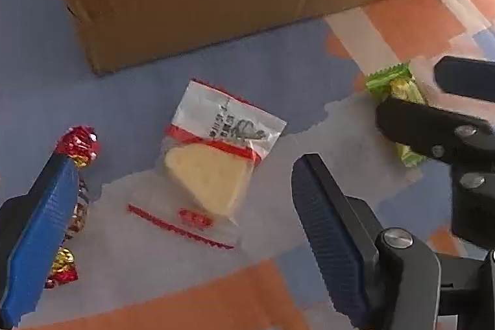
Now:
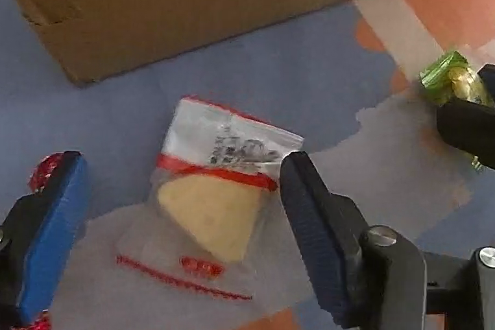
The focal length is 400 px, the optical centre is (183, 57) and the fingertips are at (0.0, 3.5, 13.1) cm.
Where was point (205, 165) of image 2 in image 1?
[205, 137]
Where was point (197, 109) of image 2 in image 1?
[202, 91]
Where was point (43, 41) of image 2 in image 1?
[78, 34]
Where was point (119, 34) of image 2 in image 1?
[140, 31]
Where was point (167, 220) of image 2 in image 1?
[172, 180]
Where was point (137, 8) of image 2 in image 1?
[157, 10]
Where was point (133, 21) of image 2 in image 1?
[152, 21]
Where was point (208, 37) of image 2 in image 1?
[207, 40]
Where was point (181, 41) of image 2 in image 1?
[186, 41]
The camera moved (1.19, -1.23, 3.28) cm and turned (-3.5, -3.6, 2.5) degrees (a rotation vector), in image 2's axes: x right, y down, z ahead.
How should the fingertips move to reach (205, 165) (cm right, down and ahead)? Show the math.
Match in image 1: (205, 137)
Lens distortion: small
Corrected for the turn = (205, 137) rotated by (3.5, 3.6, -2.5) degrees = (233, 111)
Parallax in y = 111 - 165 = -54 px
Pixels from centre = 111 - 57 = 54 px
Depth = (focal length * move down - pixels from centre * move ahead) / parallax = (400 * (-1.23) - 54 * 3.28) / (-54) = (-492 - 177.12) / (-54) = -669.12 / (-54) = 12.4 cm
Right of the camera = (x - centre x) * depth / focal length = (205 - 183) * 12.4 / 400 = 0.7 cm
Down from the camera = (y - centre y) * depth / focal length = (165 - 57) * 12.4 / 400 = 3.3 cm
From the fingertips = (right, down, depth) - fingertips = (0.7, 3.3, 12.4) - (0.0, 3.5, 13.1) = (0.7, -0.2, -0.7) cm
Between the fingers? yes
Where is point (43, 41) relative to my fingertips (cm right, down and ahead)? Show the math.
Match in image 1: (78, 34)
Lens distortion: small
Corrected for the turn = (78, 34) rotated by (3.5, 3.6, -2.5) degrees = (103, 14)
Parallax in x = 103 - 43 = 60 px
Pixels from centre = 103 - 183 = -80 px
Depth = (focal length * move right - pixels from centre * move ahead) / parallax = (400 * 1.19 - (-80) * 3.28) / 60 = (476 - (-262.4)) / 60 = 738.4 / 60 = 12.3 cm
Right of the camera ~ -4.5 cm
Down from the camera ~ -0.5 cm
From the fingertips = (right, down, depth) - fingertips = (-4.5, -0.5, 12.3) - (0.0, 3.5, 13.1) = (-4.5, -4.0, -0.8) cm
Between the fingers? no
